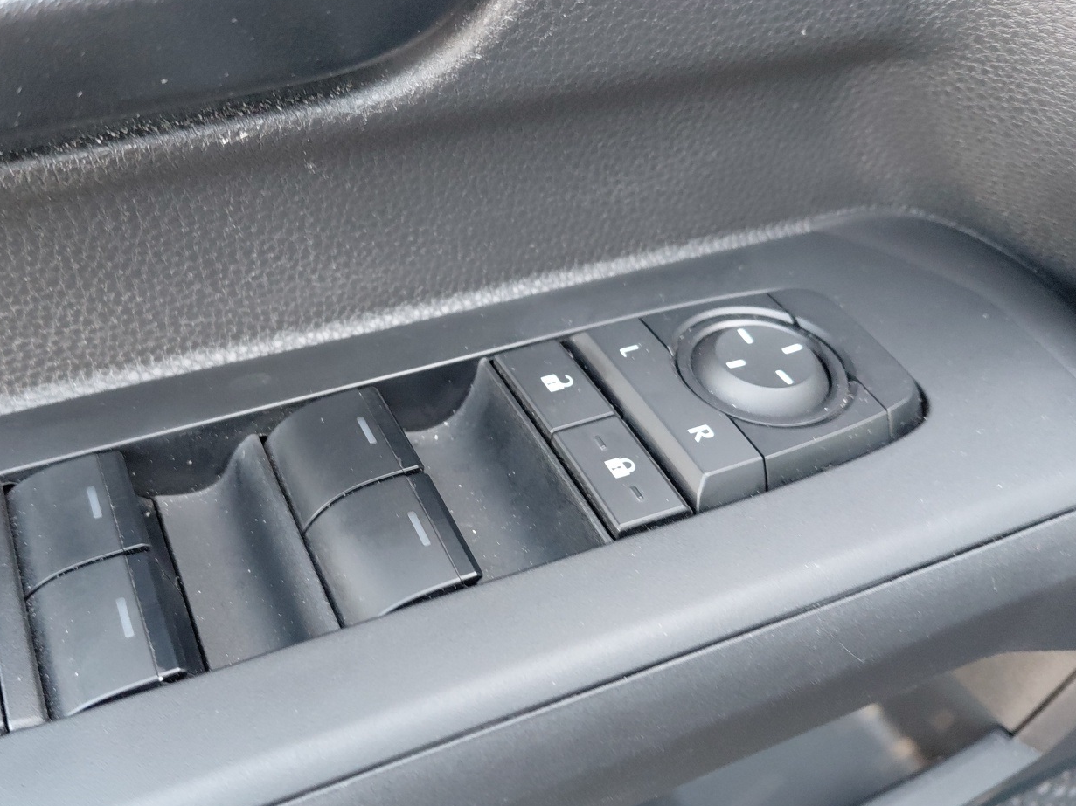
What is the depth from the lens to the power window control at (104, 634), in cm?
15.9
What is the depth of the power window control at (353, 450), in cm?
19.0
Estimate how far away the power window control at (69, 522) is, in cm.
17.5
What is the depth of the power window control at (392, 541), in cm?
17.4
